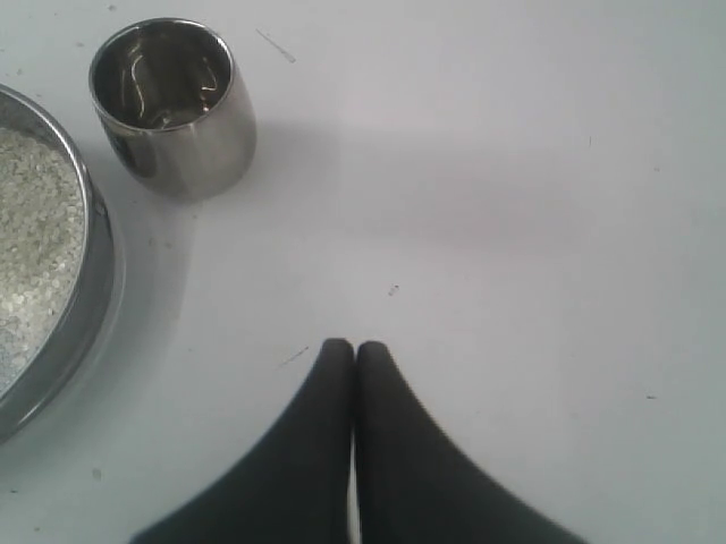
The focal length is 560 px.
From the image, the width of the small steel cup is estimated at 73 mm.
